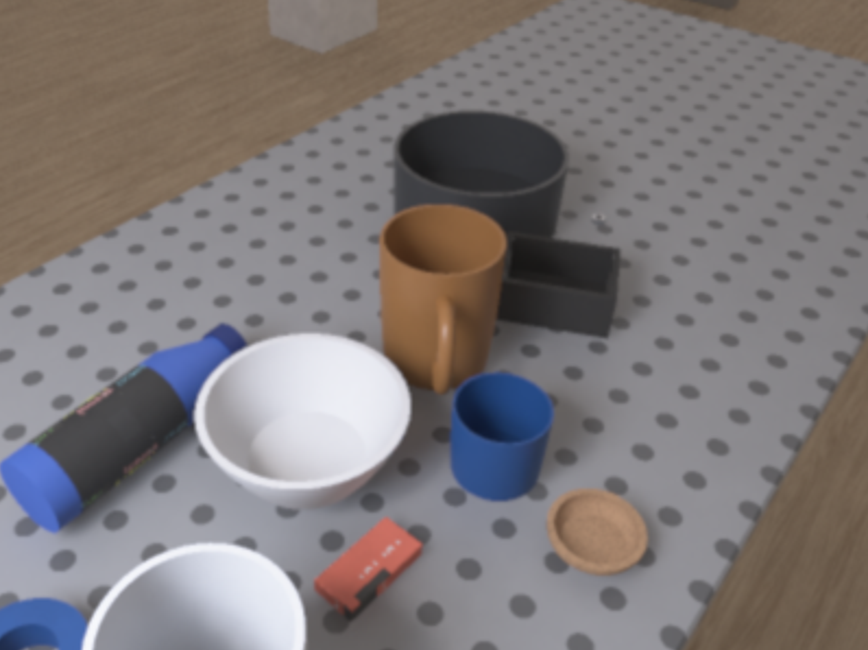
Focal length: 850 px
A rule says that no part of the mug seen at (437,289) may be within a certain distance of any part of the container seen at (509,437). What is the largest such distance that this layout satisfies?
roughly 9mm

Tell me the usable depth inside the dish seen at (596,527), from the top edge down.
roughly 10mm

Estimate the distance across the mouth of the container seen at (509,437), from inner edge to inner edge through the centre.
roughly 53mm

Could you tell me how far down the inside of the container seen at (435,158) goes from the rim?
roughly 53mm

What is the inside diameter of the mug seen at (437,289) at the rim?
roughly 72mm

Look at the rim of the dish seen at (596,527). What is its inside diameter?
roughly 45mm

